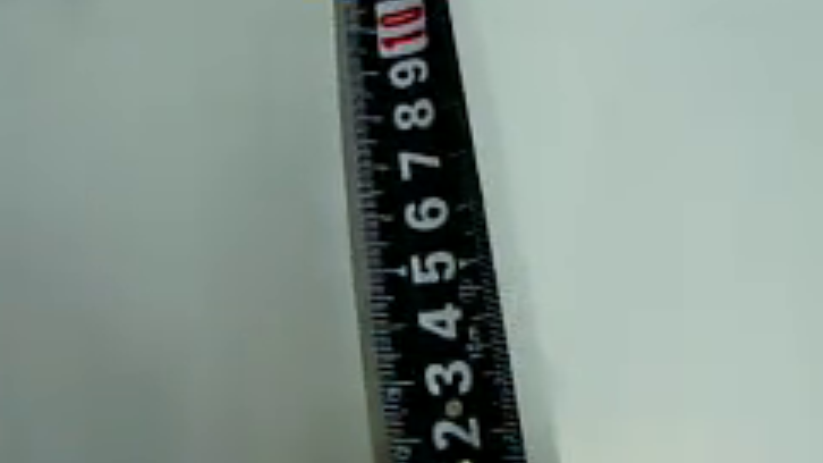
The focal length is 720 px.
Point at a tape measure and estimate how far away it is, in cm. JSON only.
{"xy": [433, 314], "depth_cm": 11.6}
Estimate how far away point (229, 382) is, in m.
0.133
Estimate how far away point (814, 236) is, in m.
0.140
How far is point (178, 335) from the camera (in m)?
0.136
